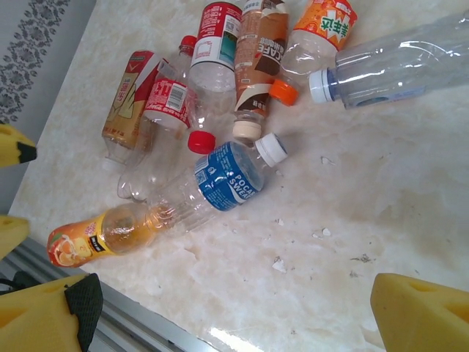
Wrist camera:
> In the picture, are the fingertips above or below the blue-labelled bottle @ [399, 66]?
below
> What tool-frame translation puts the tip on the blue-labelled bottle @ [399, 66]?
0.139 metres right; 0.053 metres up; 0.189 metres forward
